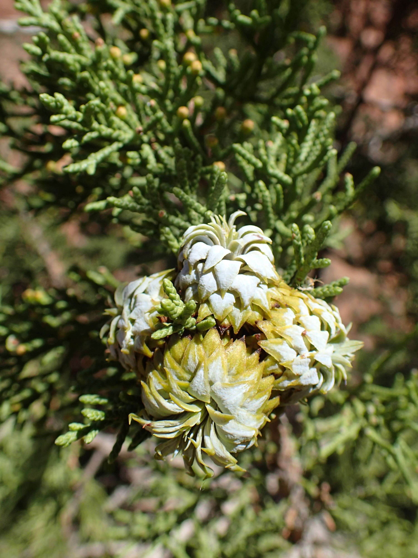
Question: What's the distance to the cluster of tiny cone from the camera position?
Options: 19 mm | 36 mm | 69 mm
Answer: 69 mm

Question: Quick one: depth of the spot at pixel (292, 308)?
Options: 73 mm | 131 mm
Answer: 73 mm

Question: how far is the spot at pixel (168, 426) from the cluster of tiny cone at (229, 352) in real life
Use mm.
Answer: 13 mm.

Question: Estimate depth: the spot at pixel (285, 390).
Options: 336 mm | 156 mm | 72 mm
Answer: 72 mm

